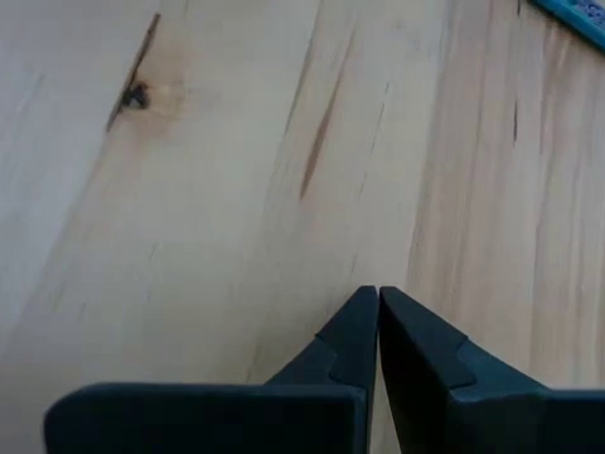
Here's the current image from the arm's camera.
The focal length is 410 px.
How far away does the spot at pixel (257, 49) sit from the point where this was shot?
About 11.3 cm from the camera.
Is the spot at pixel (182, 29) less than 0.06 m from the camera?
nope
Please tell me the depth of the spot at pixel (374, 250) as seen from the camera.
Roughly 11.0 cm from the viewpoint.
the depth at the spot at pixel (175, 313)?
The camera is 9.3 cm from the spot at pixel (175, 313).
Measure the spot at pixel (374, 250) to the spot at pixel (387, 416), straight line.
The distance is about 4.2 cm.
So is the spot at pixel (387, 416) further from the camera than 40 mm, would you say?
yep
